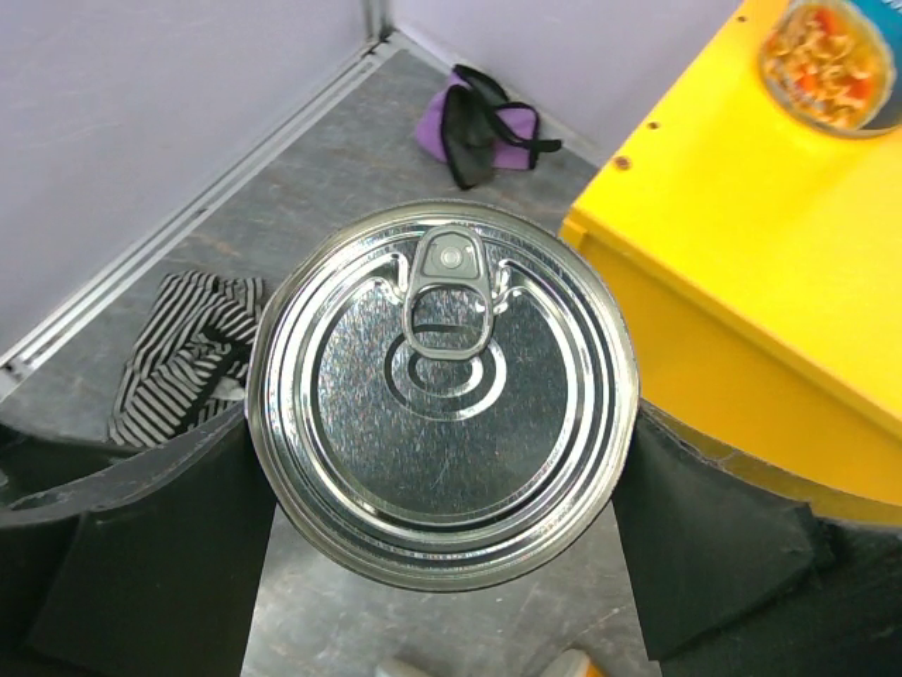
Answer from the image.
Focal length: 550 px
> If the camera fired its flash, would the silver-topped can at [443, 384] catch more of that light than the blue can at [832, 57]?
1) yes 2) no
1
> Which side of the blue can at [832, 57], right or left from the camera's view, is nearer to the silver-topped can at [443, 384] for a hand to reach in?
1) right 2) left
2
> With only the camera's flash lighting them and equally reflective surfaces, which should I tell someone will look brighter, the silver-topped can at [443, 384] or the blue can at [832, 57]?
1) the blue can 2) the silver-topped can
2
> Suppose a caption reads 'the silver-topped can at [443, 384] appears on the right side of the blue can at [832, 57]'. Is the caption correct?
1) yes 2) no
2
